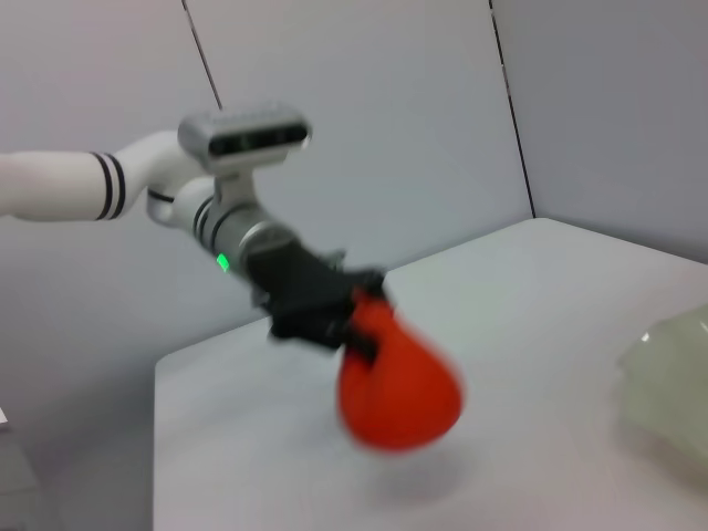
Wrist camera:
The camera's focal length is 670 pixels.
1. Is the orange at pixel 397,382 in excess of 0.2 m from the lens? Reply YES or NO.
YES.
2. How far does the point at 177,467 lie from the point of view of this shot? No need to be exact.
0.63 m.
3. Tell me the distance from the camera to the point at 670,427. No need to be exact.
0.44 m.
